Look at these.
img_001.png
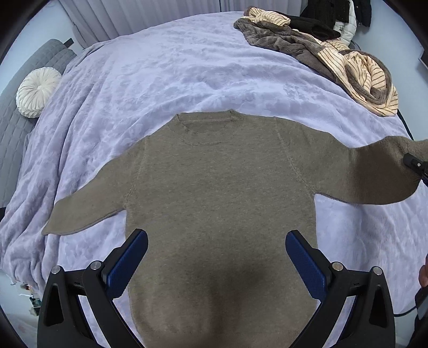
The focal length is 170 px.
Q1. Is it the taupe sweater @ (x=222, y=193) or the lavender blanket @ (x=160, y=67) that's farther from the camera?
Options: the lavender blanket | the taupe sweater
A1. the lavender blanket

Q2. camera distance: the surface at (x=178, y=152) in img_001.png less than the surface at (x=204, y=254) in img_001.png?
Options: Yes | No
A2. No

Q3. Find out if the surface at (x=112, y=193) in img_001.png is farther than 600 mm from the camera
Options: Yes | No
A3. No

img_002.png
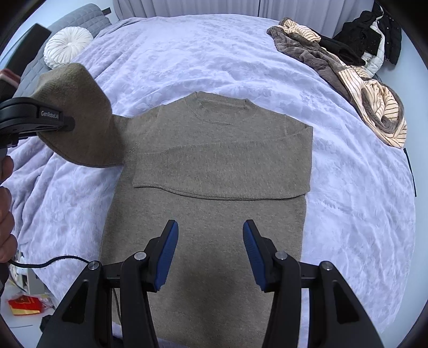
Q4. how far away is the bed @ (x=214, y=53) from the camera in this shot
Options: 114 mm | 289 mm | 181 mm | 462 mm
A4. 462 mm

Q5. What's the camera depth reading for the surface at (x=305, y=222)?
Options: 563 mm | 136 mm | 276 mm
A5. 276 mm

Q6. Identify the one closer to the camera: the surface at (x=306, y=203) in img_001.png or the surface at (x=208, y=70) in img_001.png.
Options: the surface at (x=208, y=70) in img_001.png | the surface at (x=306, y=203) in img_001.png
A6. the surface at (x=306, y=203) in img_001.png

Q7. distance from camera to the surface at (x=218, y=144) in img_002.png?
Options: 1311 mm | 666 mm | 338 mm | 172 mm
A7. 338 mm

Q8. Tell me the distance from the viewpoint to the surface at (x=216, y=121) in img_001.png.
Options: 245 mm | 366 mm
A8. 366 mm

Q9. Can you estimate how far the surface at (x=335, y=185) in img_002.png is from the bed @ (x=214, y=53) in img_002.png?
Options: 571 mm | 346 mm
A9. 571 mm

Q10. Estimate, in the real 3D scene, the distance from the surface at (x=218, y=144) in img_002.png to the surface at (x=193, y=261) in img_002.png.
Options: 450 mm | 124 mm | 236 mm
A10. 236 mm

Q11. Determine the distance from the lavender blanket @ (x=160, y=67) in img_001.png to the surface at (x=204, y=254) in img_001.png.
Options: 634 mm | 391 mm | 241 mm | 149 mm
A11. 634 mm

